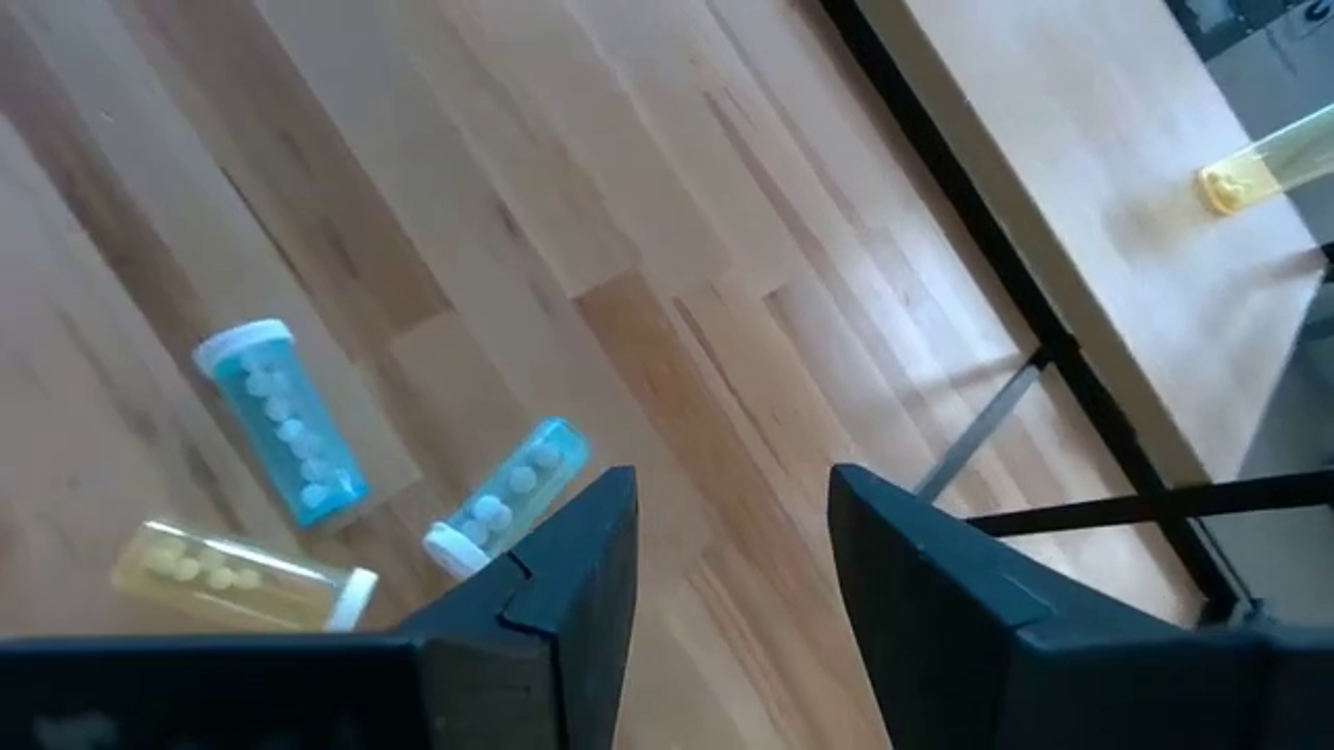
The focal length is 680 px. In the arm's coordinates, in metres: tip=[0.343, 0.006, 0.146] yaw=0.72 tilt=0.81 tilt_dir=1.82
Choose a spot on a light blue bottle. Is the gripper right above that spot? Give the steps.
Light blue bottle: pixel (246, 357)
Spot straight below the gripper: (522, 559)
Offset right in the picture: about -0.097 m
Offset up in the picture: about 0.057 m
Picture right, in the arm's axes = (cos(yaw), sin(yaw)) = (cos(0.72), sin(0.72)) = (0.752, 0.659)
Picture up, in the arm's axes = (-sin(yaw), cos(yaw)) = (-0.659, 0.752)
Move = offset right * picture right + offset up * picture up = -0.097 * (0.752, 0.659) + 0.057 * (-0.659, 0.752) = (-0.111, -0.021) m
Goal = tip + move = (0.343, 0.006) + (-0.111, -0.021) = (0.232, -0.015) m
Distance to move = sqrt((-0.111)^2 + (-0.021)^2) = 0.113 m
Lined up (within 0.02 m)? 0.113 >= 0.02, so no
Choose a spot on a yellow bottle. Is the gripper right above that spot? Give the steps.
Yellow bottle: pixel (253, 590)
Spot straight below the gripper: (522, 559)
Offset right in the picture: about -0.083 m
Offset up in the picture: about -0.013 m
Picture right, in the arm's axes = (cos(yaw), sin(yaw)) = (cos(0.72), sin(0.72)) = (0.752, 0.659)
Picture up, in the arm's axes = (-sin(yaw), cos(yaw)) = (-0.659, 0.752)
Move = offset right * picture right + offset up * picture up = -0.083 * (0.752, 0.659) + (-0.013) * (-0.659, 0.752) = (-0.054, -0.064) m
Goal = tip + move = (0.343, 0.006) + (-0.054, -0.064) = (0.289, -0.058) m
Distance to move = sqrt((-0.054)^2 + (-0.064)^2) = 0.084 m
Lined up (within 0.02 m)? 0.084 >= 0.02, so no
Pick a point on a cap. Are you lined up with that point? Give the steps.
Cap: pixel (451, 548)
Spot straight below the gripper: (522, 559)
Offset right in the picture: about -0.028 m
Offset up in the picture: about 0.000 m
Picture right, in the arm's axes = (cos(yaw), sin(yaw)) = (cos(0.72), sin(0.72)) = (0.752, 0.659)
Picture up, in the arm's axes = (-sin(yaw), cos(yaw)) = (-0.659, 0.752)
Move = offset right * picture right + offset up * picture up = -0.028 * (0.752, 0.659) + 0.000 * (-0.659, 0.752) = (-0.021, -0.018) m
Goal = tip + move = (0.343, 0.006) + (-0.021, -0.018) = (0.322, -0.012) m
Distance to move = sqrt((-0.021)^2 + (-0.018)^2) = 0.028 m
Lined up (within 0.02 m)? 0.028 >= 0.02, so no
